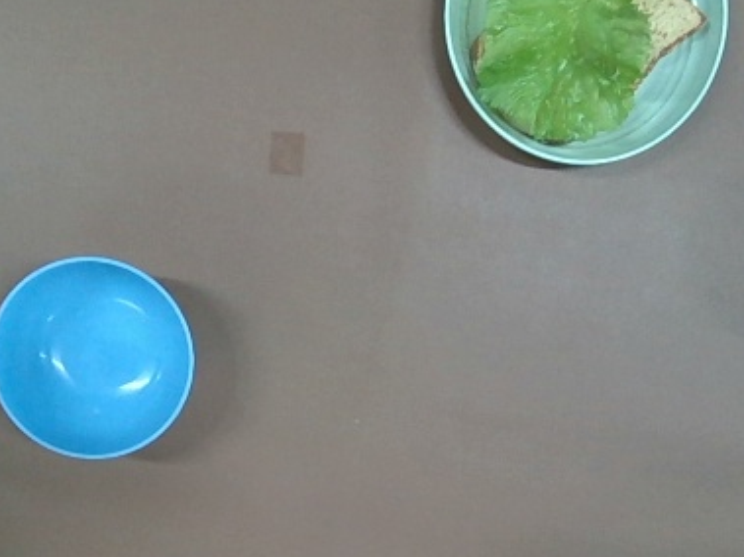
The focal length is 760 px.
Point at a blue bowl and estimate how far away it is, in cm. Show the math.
Location: (91, 344)
Edge pixels: (91, 257), (91, 457)
Size in the image = 457 - 257 = 200 px
Actual size ~ 13.5 cm
Distance from the camera = focal length * actual size / size in the image = 760 * 13.5 / 200 = 51.3 cm
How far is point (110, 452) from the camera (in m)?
0.518
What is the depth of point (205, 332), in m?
0.559
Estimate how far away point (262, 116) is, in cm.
54.0
